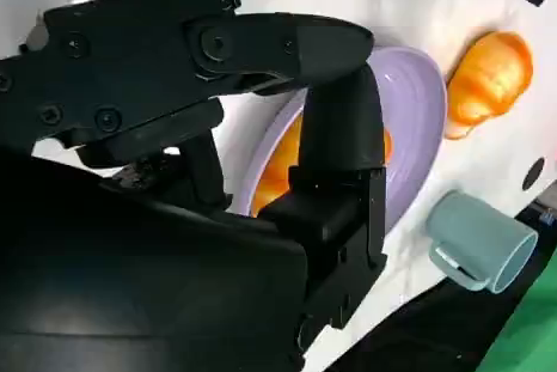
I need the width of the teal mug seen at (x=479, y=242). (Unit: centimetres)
11.3 centimetres

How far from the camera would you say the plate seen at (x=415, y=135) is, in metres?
0.387 metres

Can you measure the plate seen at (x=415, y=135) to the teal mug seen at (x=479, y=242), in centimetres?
15.9 centimetres

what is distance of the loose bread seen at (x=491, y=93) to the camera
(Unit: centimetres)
39.3 centimetres

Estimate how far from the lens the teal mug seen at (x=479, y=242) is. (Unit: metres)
0.471 metres

